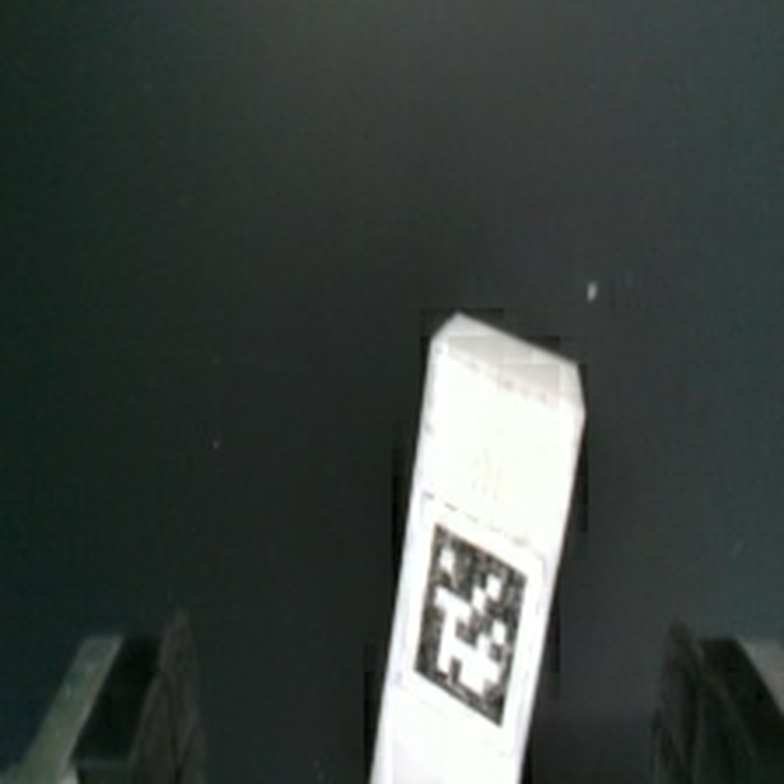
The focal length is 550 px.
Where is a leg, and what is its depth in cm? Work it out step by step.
Pixel: (481, 526)
Edge pixels: (404, 547), (557, 568)
Apparent size = √((557 - 404)² + (568 - 547)²) = 154 px
Real size ≈ 3.1 cm
Distance from the camera = focal length · real size / apparent size = 550 · 3.1 / 154 = 11.1 cm
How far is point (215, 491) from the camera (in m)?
0.166
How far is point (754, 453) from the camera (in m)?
0.127
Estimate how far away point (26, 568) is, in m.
0.189
